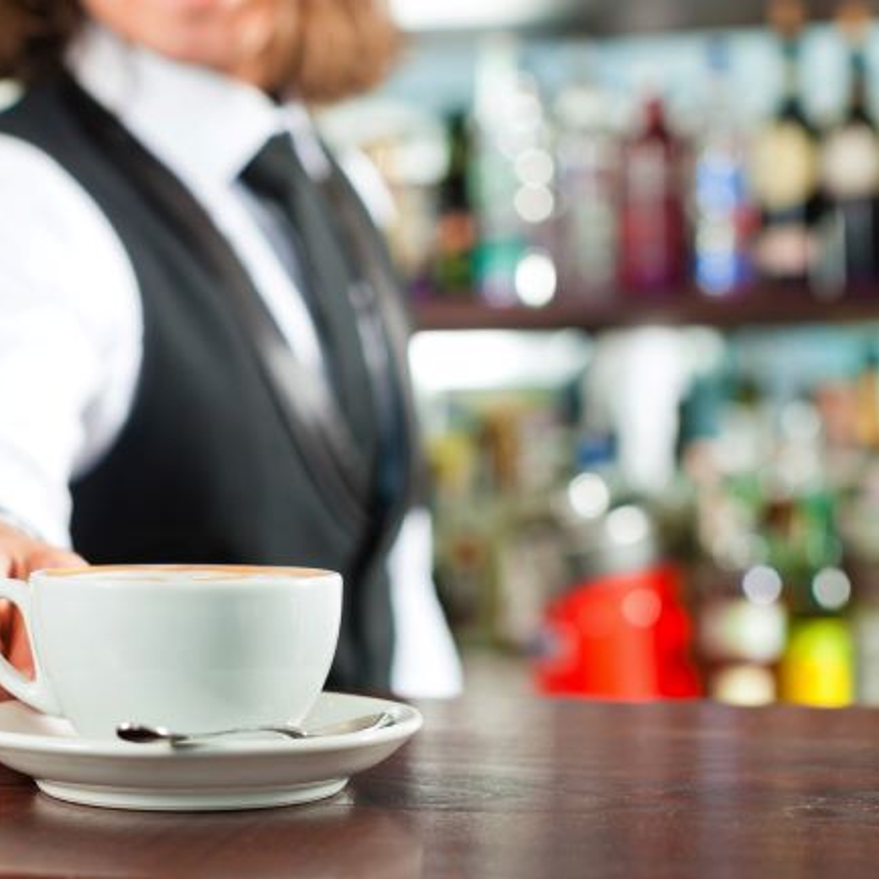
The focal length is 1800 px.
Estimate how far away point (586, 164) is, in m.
2.48
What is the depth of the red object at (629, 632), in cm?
233.2
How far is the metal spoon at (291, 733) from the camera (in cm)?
57.3
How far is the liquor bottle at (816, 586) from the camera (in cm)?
239.6
